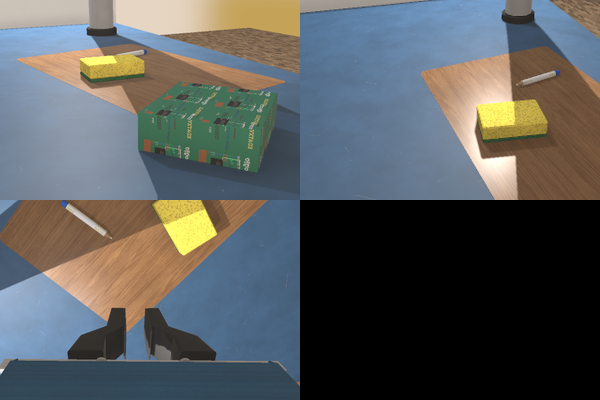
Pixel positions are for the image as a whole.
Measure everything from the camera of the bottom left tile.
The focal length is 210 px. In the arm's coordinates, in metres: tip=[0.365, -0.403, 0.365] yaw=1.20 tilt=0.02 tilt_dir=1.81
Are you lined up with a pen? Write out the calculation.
Pen: pixel (85, 218)
Spot straight below the gripper: (122, 242)
Gap right in the image ≈ -0.065 m
Gap up in the image ≈ 0.042 m
Image right, in the arm's axes = (cos(yaw), sin(yaw)) = (cos(1.20), sin(1.20)) = (0.362, 0.932)
Image up, in the arm's axes = (-sin(yaw), cos(yaw)) = (-0.932, 0.362)
Move = gap right * image right + gap up * image up = -0.065 * (0.362, 0.932) + 0.042 * (-0.932, 0.362) = (-0.063, -0.045) m
New position = tip + move = (0.365, -0.403) + (-0.063, -0.045) = (0.302, -0.448) m
Length of the move = sqrt((-0.063)^2 + (-0.045)^2) = 0.077 m
Lined up (within 0.02 m)? 0.077 >= 0.02, so no
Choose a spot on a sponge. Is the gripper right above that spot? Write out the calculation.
Sponge: pixel (184, 217)
Spot straight below the gripper: (122, 242)
Gap right in the image ≈ 0.101 m
Gap up in the image ≈ 0.048 m
Image right, in the arm's axes = (cos(yaw), sin(yaw)) = (cos(1.20), sin(1.20)) = (0.362, 0.932)
Image up, in the arm's axes = (-sin(yaw), cos(yaw)) = (-0.932, 0.362)
Move = gap right * image right + gap up * image up = 0.101 * (0.362, 0.932) + 0.048 * (-0.932, 0.362) = (-0.008, 0.112) m
New position = tip + move = (0.365, -0.403) + (-0.008, 0.112) = (0.357, -0.291) m
Length of the move = sqrt((-0.008)^2 + 0.112^2) = 0.112 m
Lined up (within 0.02 m)? 0.112 >= 0.02, so no
